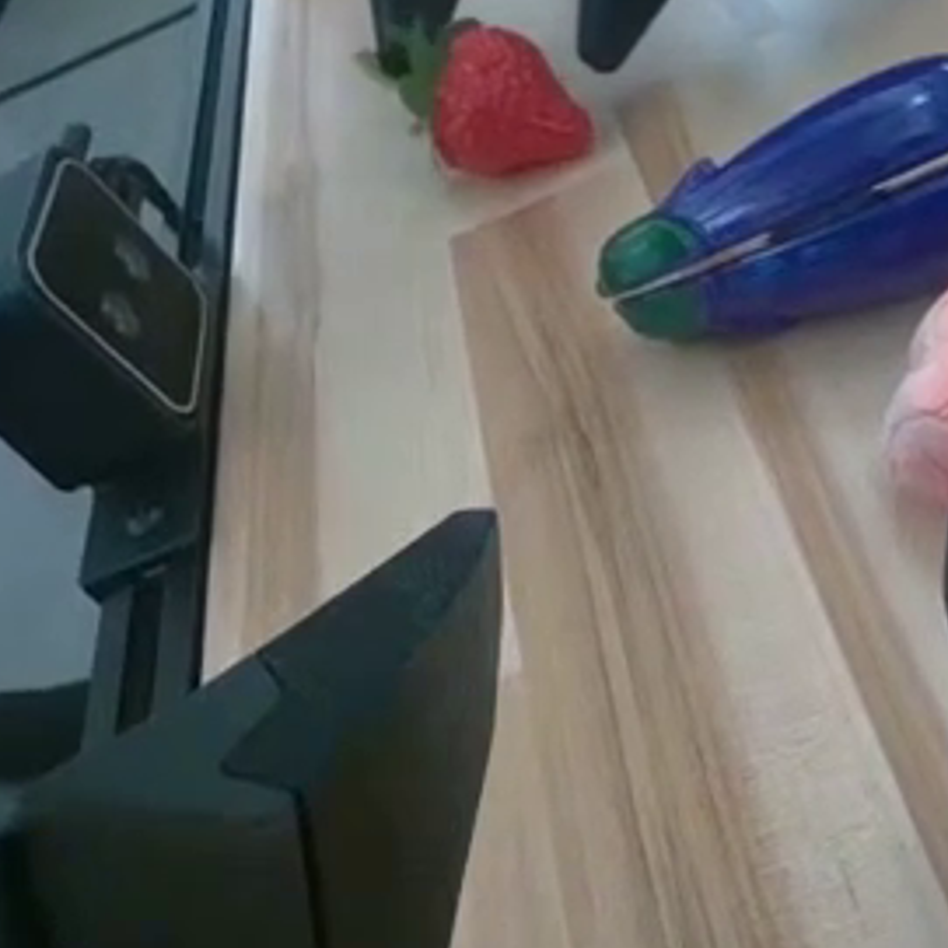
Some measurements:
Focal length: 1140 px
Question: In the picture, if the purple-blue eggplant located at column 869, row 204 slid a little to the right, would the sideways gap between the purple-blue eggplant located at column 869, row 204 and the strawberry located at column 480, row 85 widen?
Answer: yes

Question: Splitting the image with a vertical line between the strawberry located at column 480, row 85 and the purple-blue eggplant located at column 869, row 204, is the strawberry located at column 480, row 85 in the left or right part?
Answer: left

